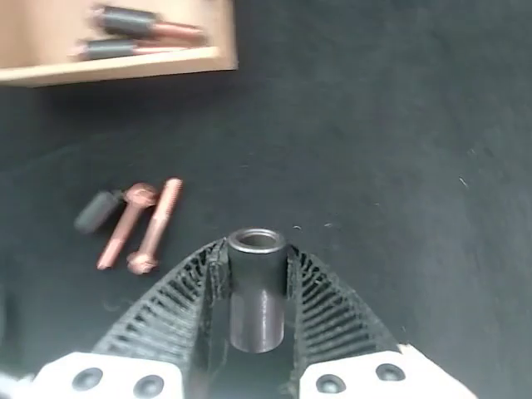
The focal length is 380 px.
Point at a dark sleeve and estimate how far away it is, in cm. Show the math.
Pixel: (256, 299)
Edge pixels: (257, 228), (260, 352)
Apparent size = √((260 − 257)² + (352 − 228)²) = 124 px
True size ≈ 4.4 cm
Distance from the camera = focal length × true size / apparent size = 380 × 4.4 / 124 = 13.5 cm
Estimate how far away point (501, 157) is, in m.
0.247
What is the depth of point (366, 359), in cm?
8.1
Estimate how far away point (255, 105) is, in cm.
26.8
